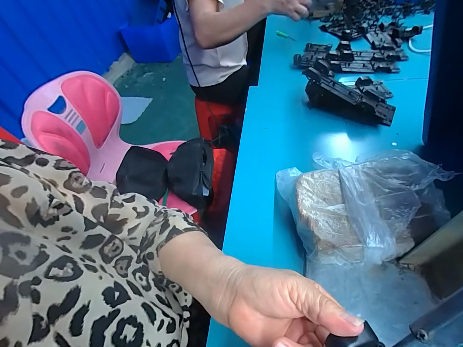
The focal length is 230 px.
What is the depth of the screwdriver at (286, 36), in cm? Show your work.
Edges: (275, 33), (296, 40)
True span across the view ≈ 7.9 cm
Span in the image = √((296 - 275)² + (40 - 33)²) = 22 px
Distance from the camera = focal length × true span / span in the image = 230 × 7.9 / 22 = 82.6 cm
